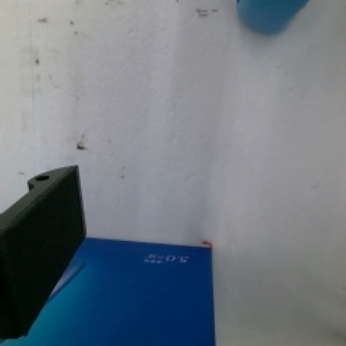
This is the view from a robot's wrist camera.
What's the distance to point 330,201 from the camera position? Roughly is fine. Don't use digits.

Twenty-five centimetres.

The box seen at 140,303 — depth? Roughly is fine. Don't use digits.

Eighteen centimetres.

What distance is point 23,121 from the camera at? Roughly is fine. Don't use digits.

Twenty-six centimetres.

